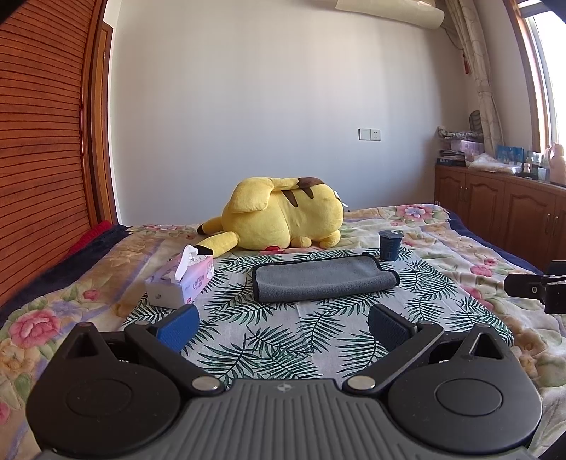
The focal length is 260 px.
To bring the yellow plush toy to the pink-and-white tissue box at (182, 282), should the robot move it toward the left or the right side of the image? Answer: Left.
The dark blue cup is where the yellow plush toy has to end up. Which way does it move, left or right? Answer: Right.
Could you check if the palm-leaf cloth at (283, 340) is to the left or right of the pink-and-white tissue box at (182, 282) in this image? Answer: Right.
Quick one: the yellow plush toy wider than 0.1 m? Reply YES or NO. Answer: YES.
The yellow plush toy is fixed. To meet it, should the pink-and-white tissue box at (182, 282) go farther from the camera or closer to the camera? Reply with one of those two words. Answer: Farther.
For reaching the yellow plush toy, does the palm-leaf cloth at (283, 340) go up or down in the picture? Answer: Up.
